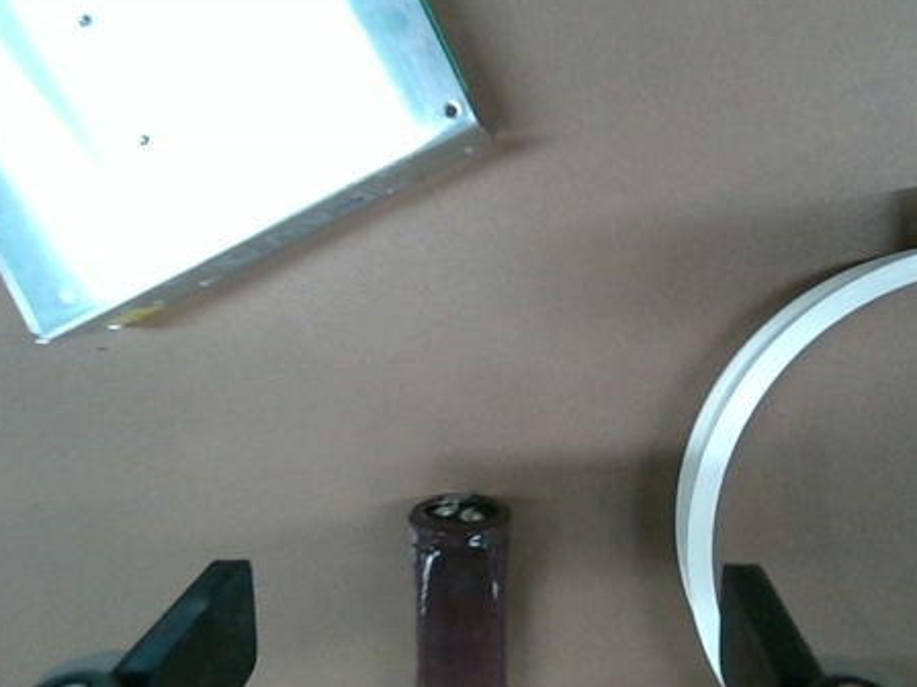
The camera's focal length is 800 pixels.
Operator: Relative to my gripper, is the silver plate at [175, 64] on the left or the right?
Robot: left
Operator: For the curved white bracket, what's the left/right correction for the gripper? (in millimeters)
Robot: right: 67 mm
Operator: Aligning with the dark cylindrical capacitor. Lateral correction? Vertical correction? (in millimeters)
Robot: left: 10 mm, then down: 30 mm
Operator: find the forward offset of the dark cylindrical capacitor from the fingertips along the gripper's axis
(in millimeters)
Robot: 56 mm
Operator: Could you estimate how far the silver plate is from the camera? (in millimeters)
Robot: 199 mm
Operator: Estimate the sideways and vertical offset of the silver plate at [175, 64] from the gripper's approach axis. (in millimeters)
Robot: left: 81 mm, then up: 120 mm
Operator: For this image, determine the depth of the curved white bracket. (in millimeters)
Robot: 211 mm
